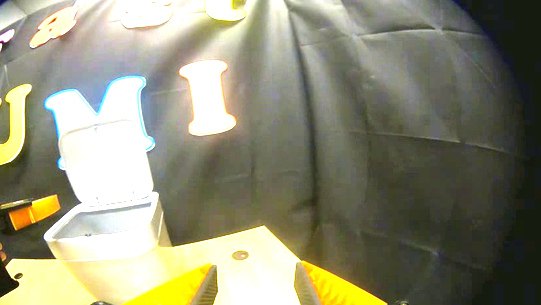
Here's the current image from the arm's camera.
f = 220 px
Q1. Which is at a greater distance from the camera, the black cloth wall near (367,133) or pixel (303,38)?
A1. pixel (303,38)

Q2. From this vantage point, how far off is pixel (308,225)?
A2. 35 in

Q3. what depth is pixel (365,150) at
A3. 26 in

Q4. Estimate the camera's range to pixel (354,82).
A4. 26 in

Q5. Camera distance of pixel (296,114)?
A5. 33 in

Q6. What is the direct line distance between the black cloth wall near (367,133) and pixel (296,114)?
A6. 12 in

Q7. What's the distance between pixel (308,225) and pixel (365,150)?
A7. 19 in

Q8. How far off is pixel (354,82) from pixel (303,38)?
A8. 13 in

